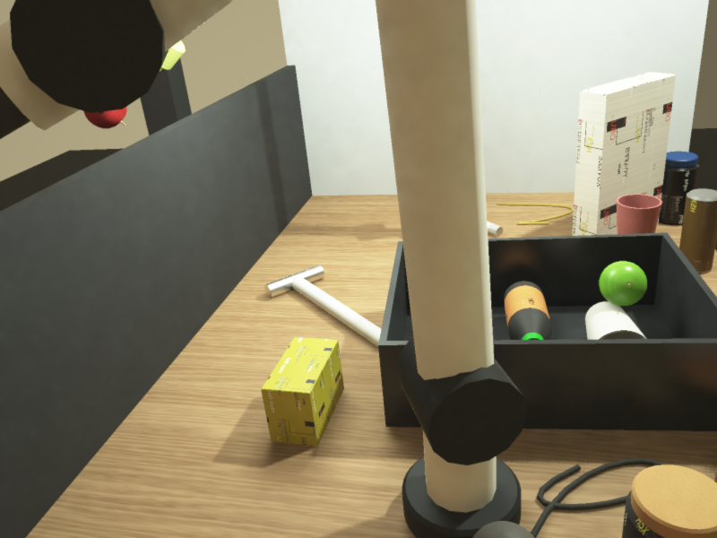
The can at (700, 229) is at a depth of 103.3 centimetres.
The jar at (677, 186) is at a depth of 121.5 centimetres.
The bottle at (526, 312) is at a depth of 88.7 centimetres.
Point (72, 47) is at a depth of 40.3 centimetres.
